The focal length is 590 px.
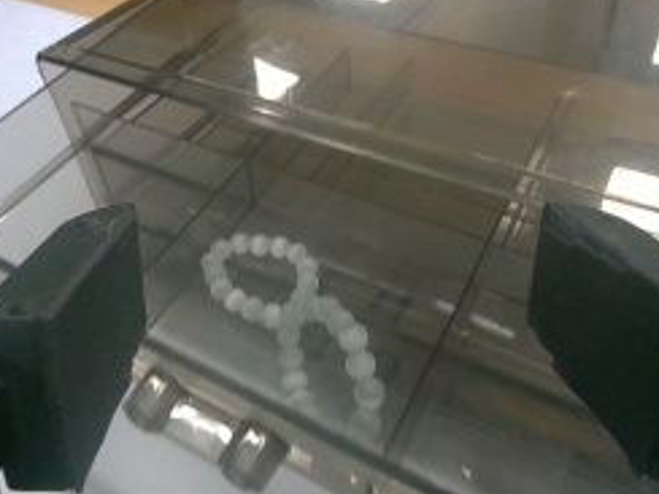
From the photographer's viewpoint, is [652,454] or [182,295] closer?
[652,454]

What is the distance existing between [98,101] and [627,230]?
6.21 inches

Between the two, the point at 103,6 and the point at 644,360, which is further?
the point at 103,6

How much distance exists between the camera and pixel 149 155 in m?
0.191

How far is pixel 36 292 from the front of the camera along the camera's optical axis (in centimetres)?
7.1

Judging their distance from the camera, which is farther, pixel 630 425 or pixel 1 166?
pixel 1 166

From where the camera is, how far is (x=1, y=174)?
6.95 inches

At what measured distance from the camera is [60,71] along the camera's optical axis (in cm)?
18.2

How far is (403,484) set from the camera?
9.9cm

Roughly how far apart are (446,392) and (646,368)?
0.445ft

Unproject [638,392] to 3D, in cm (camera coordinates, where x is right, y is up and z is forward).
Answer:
(4.2, -2.0, 8.2)

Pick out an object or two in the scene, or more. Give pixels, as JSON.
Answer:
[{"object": "smoky box", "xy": [479, 125]}]

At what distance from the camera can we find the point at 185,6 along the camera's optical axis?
21.5 centimetres

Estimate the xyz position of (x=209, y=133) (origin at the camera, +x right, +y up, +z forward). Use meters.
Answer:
(-0.036, 0.034, 0.172)

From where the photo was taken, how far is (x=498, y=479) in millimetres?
195

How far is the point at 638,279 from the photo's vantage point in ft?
0.266

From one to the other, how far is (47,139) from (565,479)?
20.4cm
